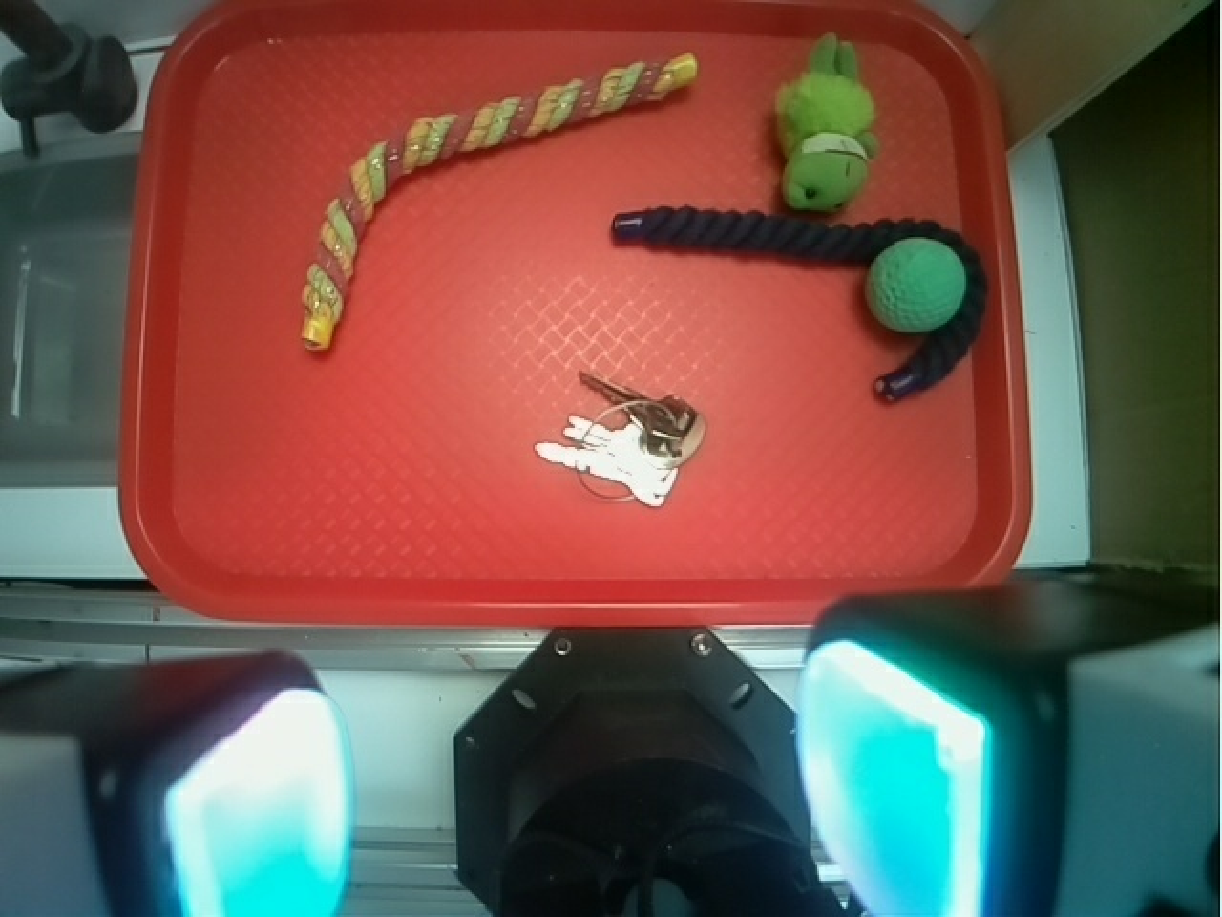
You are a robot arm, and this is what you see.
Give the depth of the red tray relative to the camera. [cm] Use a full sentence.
The distance from the camera to the red tray is 28.3 cm.
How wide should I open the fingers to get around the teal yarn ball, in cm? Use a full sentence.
The teal yarn ball measures 4.2 cm across.
